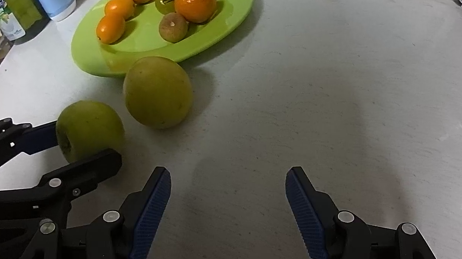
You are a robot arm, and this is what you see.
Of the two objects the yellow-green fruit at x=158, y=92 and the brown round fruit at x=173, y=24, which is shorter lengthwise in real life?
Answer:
The brown round fruit.
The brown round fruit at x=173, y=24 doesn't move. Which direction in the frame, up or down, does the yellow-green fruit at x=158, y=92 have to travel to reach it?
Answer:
Up.
